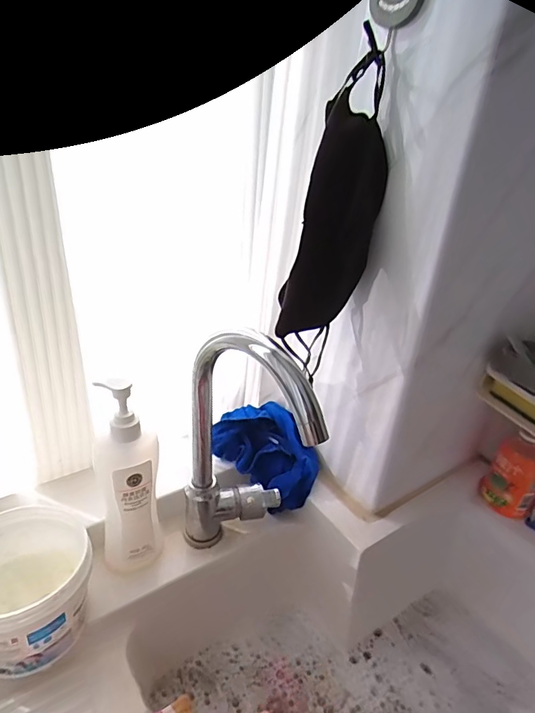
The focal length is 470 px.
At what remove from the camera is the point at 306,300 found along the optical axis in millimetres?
494

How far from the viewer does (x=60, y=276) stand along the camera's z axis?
48.6 cm

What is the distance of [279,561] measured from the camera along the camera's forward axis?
2.075 feet

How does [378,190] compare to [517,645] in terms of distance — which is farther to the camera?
[517,645]

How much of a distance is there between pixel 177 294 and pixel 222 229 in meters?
0.107

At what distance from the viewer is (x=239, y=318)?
658 mm

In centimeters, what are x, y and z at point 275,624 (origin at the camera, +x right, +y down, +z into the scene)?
(1.1, 36.0, 63.3)

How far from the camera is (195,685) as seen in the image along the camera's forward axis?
1.825 ft

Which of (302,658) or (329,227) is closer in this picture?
(329,227)

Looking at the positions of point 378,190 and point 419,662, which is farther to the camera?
point 419,662

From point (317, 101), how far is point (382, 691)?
70.3cm

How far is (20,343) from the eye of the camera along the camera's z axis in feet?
1.624

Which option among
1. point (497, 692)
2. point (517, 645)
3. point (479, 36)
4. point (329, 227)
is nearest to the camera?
point (479, 36)

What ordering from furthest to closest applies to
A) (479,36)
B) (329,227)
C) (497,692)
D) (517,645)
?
(517,645) > (497,692) > (329,227) > (479,36)

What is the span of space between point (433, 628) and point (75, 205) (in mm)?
724

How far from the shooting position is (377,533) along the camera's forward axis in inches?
22.76

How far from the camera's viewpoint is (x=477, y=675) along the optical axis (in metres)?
0.591

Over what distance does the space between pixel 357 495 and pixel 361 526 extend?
0.042 metres

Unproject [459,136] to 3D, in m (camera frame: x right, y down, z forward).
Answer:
(0.163, -0.186, 0.399)

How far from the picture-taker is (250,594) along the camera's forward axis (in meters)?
0.624

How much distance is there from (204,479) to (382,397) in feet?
0.756

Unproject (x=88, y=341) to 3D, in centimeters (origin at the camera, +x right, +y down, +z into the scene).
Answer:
(-24.2, -2.0, 63.5)

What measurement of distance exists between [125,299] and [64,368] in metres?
0.136
